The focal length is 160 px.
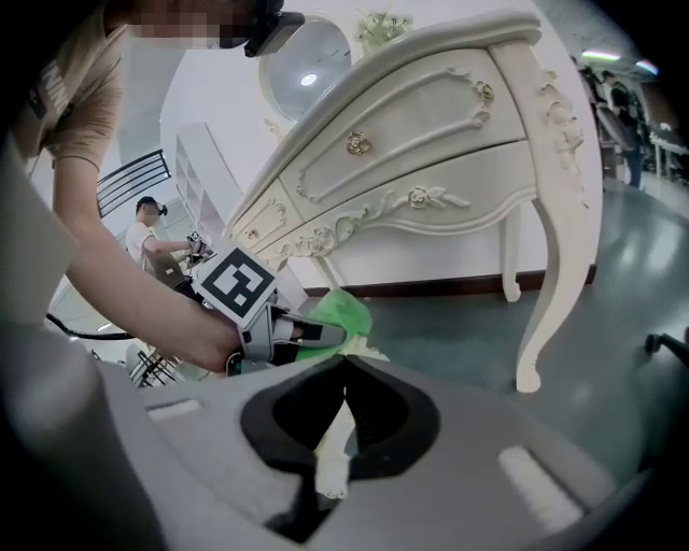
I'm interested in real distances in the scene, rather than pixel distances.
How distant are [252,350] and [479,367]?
2.256 feet

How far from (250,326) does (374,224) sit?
0.756ft

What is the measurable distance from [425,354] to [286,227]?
686 millimetres

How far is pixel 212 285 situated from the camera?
12.0 cm

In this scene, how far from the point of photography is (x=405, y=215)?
0.22m

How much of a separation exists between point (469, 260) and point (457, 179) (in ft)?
2.02

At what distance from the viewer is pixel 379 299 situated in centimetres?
99.2

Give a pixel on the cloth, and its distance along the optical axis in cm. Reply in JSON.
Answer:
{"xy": [339, 319], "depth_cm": 23.8}

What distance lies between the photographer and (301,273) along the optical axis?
4.484 ft

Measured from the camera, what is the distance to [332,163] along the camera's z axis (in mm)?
232

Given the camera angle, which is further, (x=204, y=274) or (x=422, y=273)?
(x=422, y=273)

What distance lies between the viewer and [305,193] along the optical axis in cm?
30.3

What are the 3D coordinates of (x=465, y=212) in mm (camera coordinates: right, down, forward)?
(149, -77, 168)

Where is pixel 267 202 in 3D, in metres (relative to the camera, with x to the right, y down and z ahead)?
(-0.200, -0.183, 0.370)

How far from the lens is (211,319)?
0.13m

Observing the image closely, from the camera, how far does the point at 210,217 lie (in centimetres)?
144.3

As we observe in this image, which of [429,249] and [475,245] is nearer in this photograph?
[475,245]
